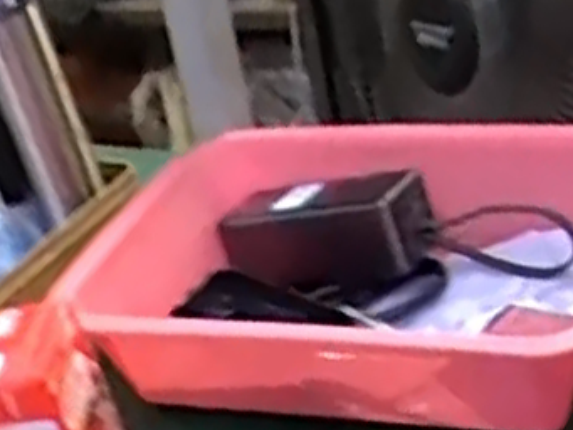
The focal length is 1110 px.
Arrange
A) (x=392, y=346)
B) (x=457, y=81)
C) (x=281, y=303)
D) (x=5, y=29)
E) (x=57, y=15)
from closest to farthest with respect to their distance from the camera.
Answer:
(x=392, y=346) < (x=281, y=303) < (x=5, y=29) < (x=457, y=81) < (x=57, y=15)

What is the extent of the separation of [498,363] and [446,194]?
214 millimetres

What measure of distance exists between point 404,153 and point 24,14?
24.7 centimetres

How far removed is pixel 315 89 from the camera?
189.0 cm

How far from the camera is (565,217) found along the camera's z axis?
0.605 metres

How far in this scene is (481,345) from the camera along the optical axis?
0.489 m

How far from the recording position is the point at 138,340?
56.5 cm

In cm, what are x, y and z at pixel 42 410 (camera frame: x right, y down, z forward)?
(-10.8, 8.7, 49.9)

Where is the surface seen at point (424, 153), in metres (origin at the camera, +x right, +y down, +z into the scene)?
(0.084, -0.038, 0.679)

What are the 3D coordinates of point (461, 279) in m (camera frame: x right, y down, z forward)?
(0.101, 0.037, 0.637)

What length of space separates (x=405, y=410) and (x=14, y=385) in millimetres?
187

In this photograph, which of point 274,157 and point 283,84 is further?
point 283,84

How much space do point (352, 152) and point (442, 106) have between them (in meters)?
0.189

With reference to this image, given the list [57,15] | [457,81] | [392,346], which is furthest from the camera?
[57,15]

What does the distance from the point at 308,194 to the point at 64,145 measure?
0.180 m

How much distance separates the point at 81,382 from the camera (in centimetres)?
53.7

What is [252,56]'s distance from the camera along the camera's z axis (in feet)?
6.672

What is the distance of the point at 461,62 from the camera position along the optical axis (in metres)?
0.813

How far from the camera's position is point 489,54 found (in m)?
0.808

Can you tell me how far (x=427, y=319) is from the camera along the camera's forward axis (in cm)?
60.1

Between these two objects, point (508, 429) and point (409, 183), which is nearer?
point (508, 429)

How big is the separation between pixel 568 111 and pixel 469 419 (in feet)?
0.968

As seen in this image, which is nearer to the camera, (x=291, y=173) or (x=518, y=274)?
(x=518, y=274)
